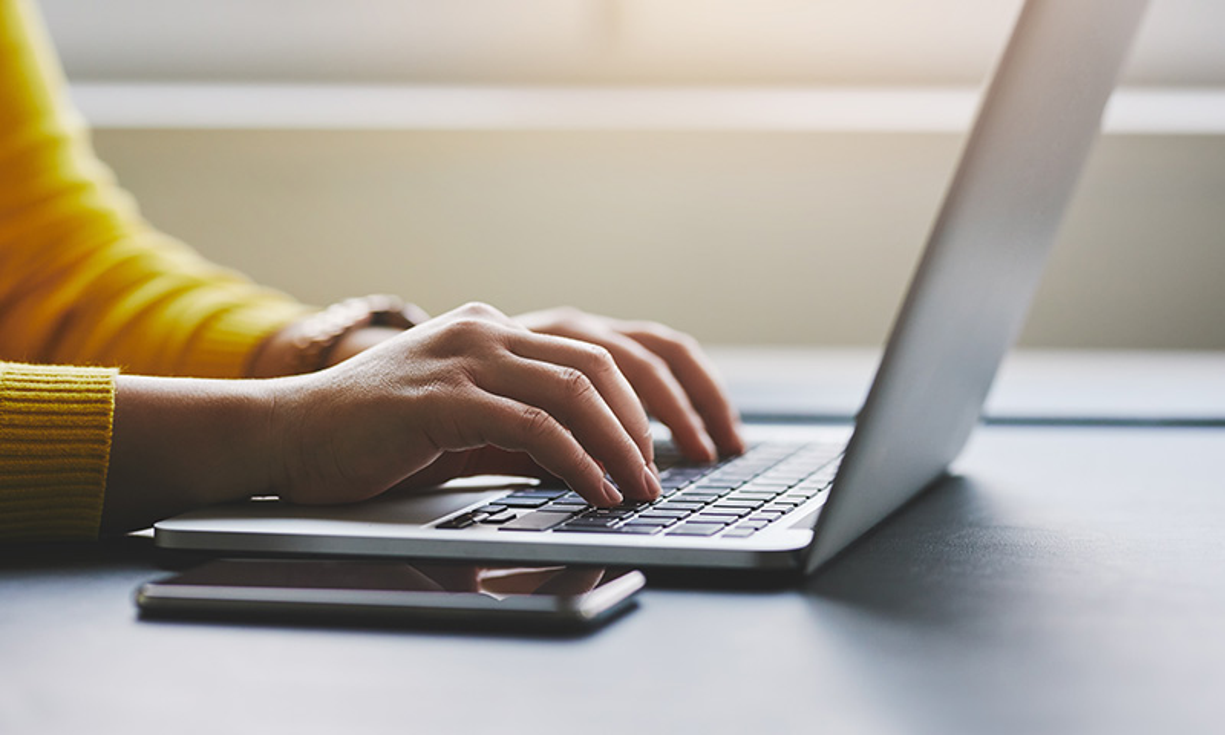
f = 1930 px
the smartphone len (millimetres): 128
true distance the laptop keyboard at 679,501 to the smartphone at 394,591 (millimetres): 131
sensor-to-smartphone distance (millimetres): 495
